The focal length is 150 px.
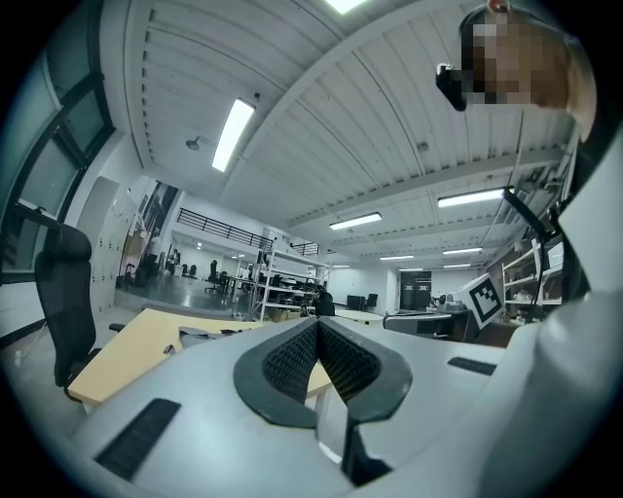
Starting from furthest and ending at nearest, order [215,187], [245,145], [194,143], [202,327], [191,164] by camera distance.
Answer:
[215,187] > [191,164] > [245,145] > [194,143] > [202,327]

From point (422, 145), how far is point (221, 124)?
2.493 meters

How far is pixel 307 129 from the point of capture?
1447mm

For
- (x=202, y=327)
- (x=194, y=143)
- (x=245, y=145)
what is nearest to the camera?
(x=202, y=327)

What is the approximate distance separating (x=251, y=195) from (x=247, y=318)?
2763 millimetres

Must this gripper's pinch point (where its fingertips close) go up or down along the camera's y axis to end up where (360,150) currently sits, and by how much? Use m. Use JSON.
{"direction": "up", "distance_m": 1.298}

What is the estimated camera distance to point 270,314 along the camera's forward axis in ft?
11.074

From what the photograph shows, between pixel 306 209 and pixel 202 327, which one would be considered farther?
pixel 306 209

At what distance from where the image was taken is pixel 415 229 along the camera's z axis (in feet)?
11.104

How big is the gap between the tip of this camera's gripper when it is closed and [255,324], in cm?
139.9

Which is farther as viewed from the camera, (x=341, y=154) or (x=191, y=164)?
(x=191, y=164)

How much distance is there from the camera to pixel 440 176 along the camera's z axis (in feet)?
5.087

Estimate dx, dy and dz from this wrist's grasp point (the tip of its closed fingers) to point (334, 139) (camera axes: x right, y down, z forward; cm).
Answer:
(23.6, -137.1, 142.0)

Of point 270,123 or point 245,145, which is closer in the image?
point 270,123

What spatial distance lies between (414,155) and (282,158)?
178.9 cm

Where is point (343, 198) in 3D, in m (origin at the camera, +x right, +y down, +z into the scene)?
(0.560, -0.958, 2.731)

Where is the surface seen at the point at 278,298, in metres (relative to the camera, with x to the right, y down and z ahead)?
(-0.865, 1.228, 3.452)

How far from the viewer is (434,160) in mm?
1420

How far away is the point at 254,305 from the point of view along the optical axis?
316.7 cm

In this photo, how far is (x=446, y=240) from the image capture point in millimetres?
3575

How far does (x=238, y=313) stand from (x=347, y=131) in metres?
3.768

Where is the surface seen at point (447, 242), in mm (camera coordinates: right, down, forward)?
(4160, -176, 3670)

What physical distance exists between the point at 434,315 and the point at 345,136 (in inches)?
75.77

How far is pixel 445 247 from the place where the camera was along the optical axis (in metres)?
3.977

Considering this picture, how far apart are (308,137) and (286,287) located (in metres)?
3.070

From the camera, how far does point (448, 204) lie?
1709 mm

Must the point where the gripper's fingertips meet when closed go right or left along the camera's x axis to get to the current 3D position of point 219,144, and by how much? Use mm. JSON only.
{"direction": "left", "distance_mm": 1096}
